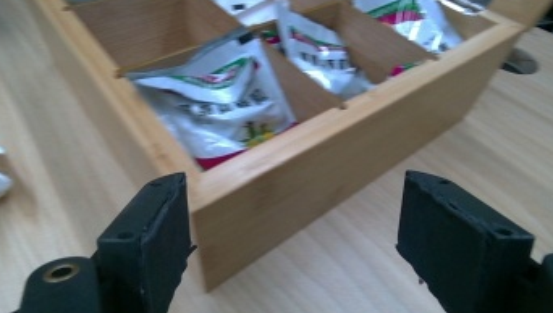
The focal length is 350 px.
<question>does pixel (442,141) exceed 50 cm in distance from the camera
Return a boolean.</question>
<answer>False</answer>
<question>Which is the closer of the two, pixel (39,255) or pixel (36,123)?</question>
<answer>Pixel (39,255).</answer>
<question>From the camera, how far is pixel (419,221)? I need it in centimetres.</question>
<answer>9 cm.</answer>
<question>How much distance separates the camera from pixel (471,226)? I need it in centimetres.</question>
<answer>7 cm.</answer>
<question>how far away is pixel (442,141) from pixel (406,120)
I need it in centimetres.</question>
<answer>8 cm.</answer>
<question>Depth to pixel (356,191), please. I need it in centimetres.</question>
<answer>21 cm.</answer>
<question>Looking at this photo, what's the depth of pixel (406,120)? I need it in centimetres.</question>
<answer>19 cm.</answer>
